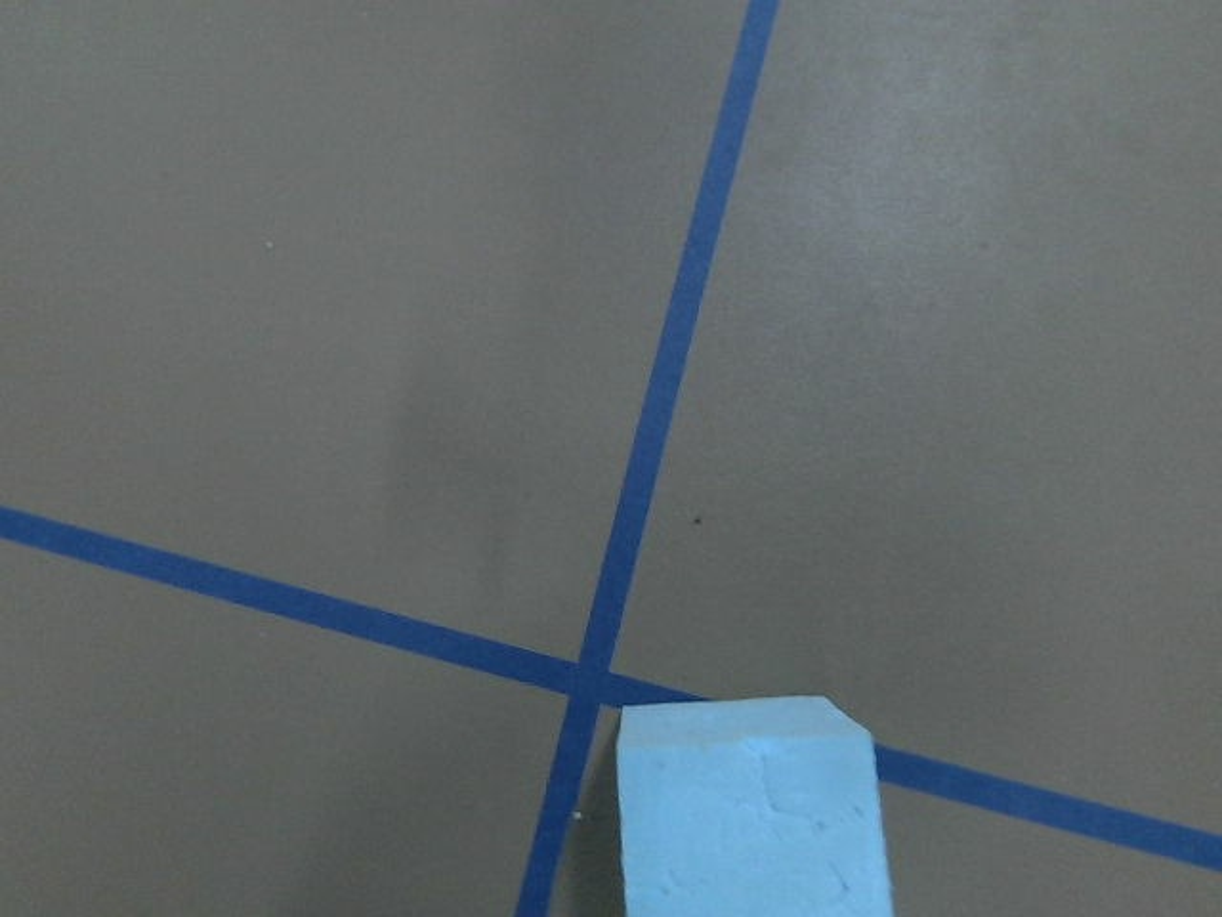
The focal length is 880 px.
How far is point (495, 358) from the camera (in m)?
0.29
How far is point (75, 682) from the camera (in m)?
0.28
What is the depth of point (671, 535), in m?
0.28
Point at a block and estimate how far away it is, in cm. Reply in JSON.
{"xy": [749, 797], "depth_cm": 20.4}
